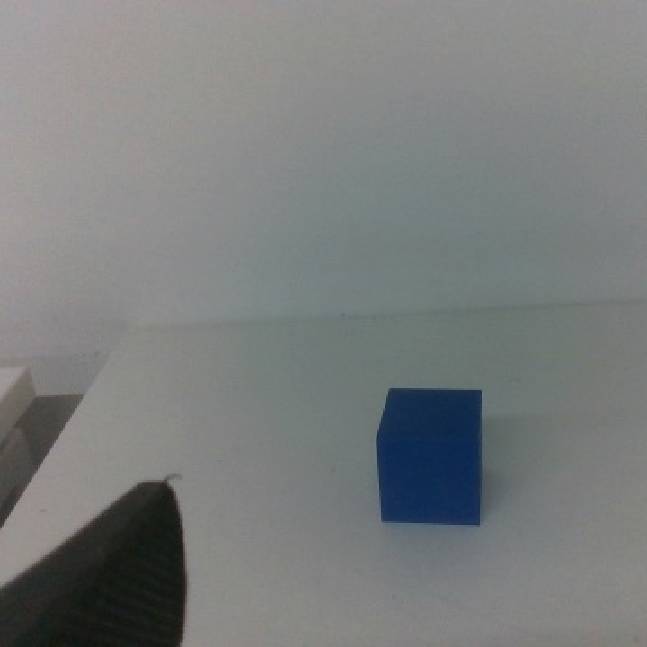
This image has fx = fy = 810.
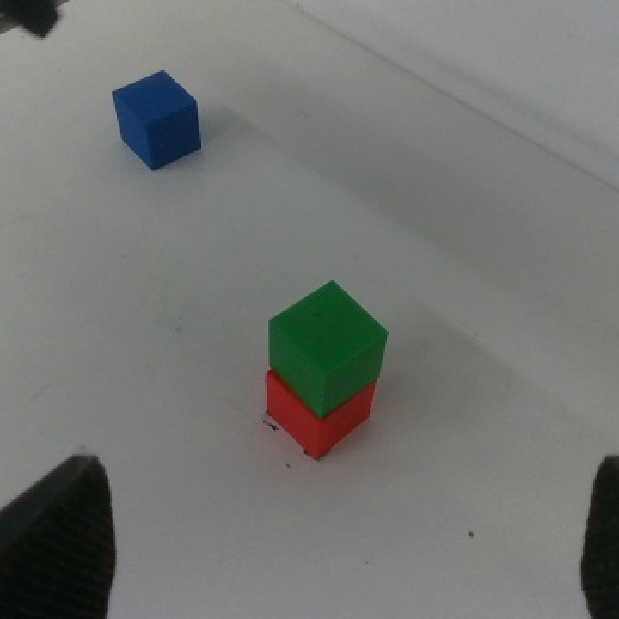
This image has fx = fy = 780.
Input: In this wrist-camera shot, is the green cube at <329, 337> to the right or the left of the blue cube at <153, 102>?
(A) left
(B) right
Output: B
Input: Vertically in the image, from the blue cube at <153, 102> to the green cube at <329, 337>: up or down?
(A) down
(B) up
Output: A
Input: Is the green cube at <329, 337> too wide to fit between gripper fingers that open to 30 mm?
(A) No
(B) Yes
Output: B
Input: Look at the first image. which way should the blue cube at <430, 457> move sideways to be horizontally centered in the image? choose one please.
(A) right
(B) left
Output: B
